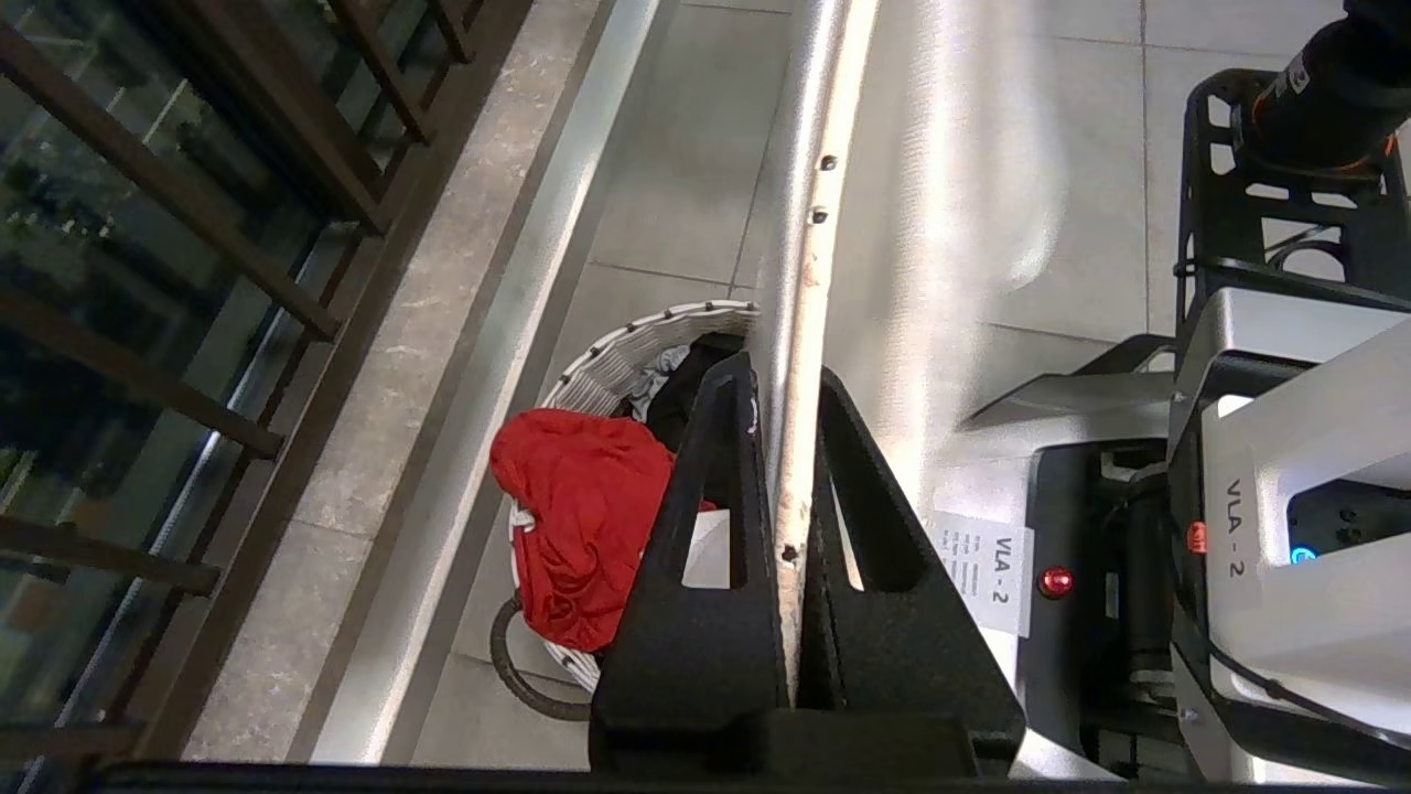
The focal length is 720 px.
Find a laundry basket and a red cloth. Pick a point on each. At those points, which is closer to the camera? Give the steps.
Laundry basket: pixel (590, 387), depth ≈ 73.2 cm
Red cloth: pixel (580, 464), depth ≈ 60.5 cm
Compare the depths: 60.5 < 73.2
Closer to the camera: red cloth
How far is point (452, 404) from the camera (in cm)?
82.7
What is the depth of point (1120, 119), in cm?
122.5
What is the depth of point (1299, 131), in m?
0.543
